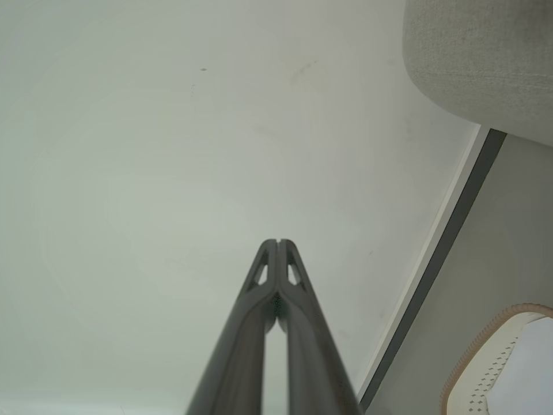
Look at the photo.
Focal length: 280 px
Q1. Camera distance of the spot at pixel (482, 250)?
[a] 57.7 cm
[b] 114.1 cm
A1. [a] 57.7 cm

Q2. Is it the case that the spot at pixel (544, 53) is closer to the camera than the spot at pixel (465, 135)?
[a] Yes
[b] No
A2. [a] Yes

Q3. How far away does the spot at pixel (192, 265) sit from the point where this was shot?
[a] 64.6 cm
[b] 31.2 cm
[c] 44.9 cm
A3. [a] 64.6 cm

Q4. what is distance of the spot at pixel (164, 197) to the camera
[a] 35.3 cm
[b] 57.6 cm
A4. [b] 57.6 cm

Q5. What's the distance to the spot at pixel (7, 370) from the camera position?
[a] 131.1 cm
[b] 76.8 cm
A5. [b] 76.8 cm

